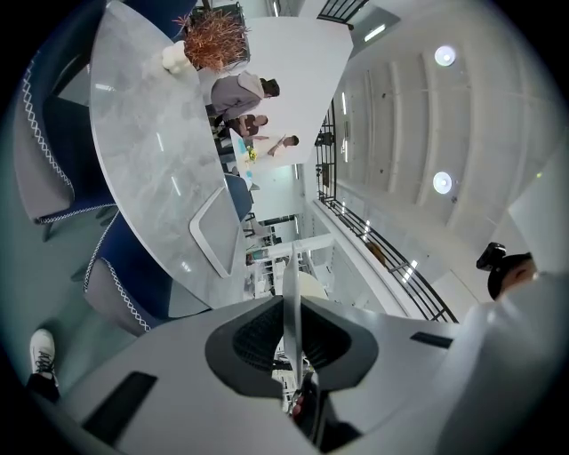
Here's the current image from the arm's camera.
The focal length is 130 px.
The camera is separated from the spot at pixel 339,235 by 11 ft.
The vector from the spot at pixel 345,120 to the spot at pixel 339,235 has a length of 19 ft.
As for the spot at pixel 395,267 and the spot at pixel 218,203, the farther away is the spot at pixel 395,267.
The scene depth at the spot at pixel 386,193 is 16 ft.
